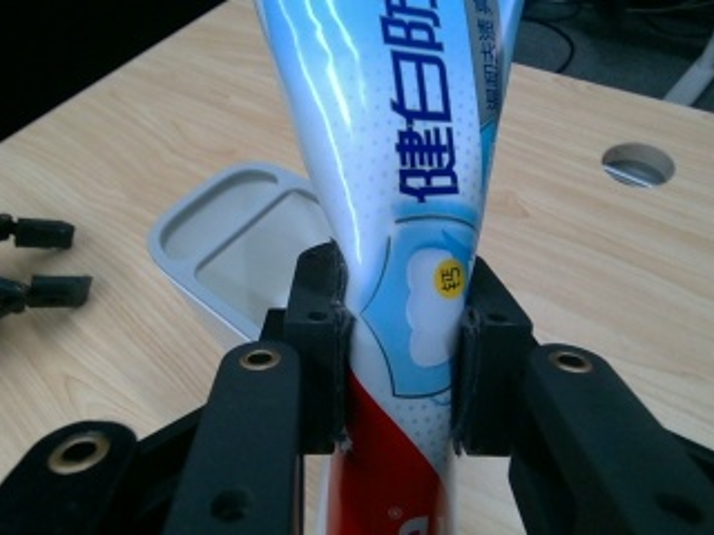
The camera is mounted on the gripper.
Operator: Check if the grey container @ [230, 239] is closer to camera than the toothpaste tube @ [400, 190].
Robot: no
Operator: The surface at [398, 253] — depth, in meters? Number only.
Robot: 0.079
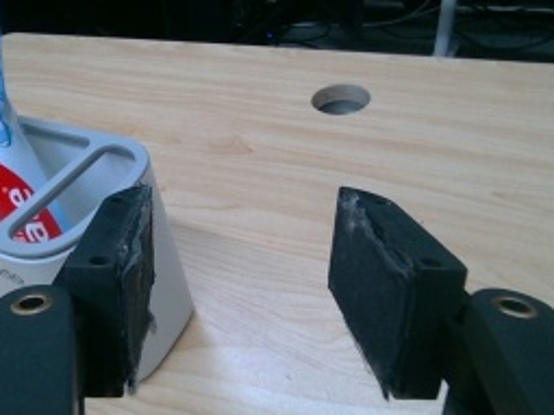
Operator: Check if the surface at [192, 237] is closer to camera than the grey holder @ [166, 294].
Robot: no
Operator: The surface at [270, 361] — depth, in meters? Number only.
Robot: 0.252
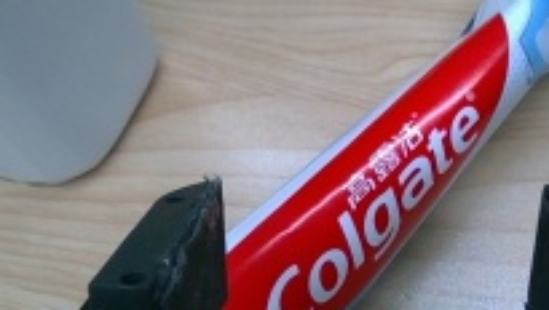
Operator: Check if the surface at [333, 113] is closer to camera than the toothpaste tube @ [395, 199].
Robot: no
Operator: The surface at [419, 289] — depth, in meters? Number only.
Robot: 0.156
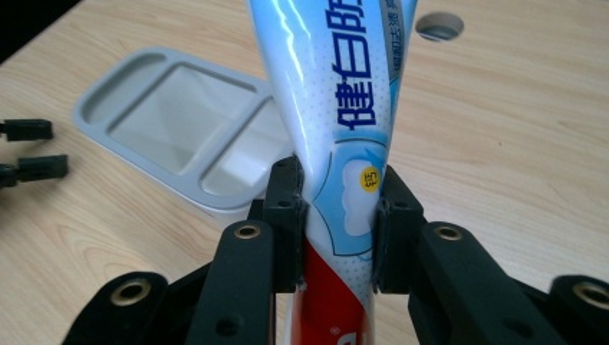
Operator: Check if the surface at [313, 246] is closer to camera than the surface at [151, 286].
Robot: no
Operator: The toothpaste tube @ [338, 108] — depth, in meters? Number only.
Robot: 0.077
